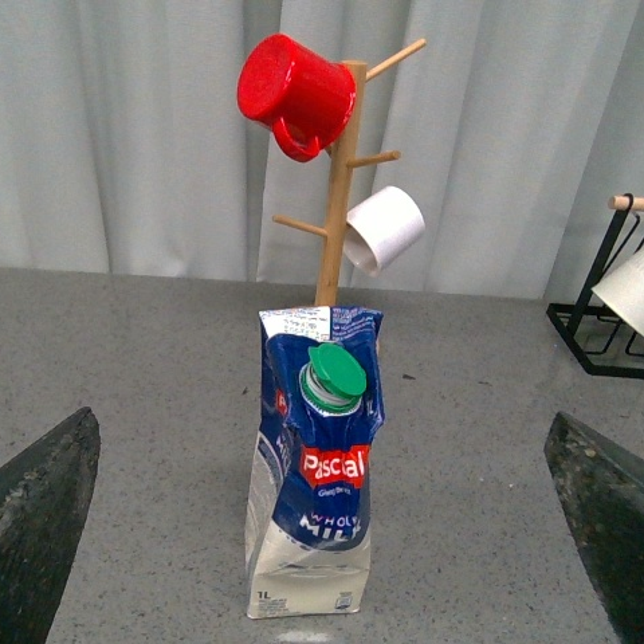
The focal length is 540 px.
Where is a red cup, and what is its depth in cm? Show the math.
Location: (298, 93)
Opposite edges: (241, 71), (345, 126)
Apparent span = sqrt((345 - 241)**2 + (126 - 71)**2) = 118 px
Actual span ~ 9.4 cm
Depth = focal length * actual span / apparent span = 540 * 9.4 / 118 = 43.0 cm
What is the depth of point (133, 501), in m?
0.414
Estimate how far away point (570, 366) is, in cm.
59.9
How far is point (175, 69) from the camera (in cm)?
57.4
